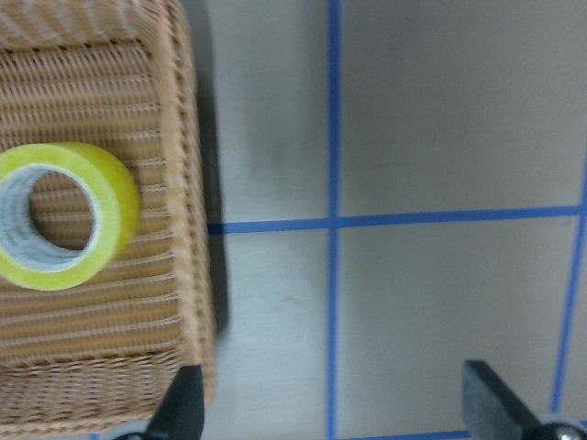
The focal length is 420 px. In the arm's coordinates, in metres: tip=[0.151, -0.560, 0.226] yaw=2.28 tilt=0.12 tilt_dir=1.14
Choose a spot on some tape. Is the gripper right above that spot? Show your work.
Tape: at (33, 263)
Where the gripper would land: (296, 229)
Error right in the picture ≈ -0.206 m
Error up in the picture ≈ -0.008 m
Picture right, in the arm's axes = (cos(yaw), sin(yaw)) = (cos(2.28), sin(2.28)) = (-0.651, 0.759)
Picture up, in the arm's axes = (-sin(yaw), cos(yaw)) = (-0.759, -0.651)
Move = error right × picture right + error up × picture up = -0.206 × (-0.651, 0.759) + (-0.008) × (-0.759, -0.651) = (0.140, -0.151) m
Goal = tip + move = (0.151, -0.560) + (0.140, -0.151) = (0.291, -0.711) m
Length of the move = √(0.140² + (-0.151)²) = 0.206 m
Lined up (within 0.02 m)? 0.206 ≥ 0.02, so no
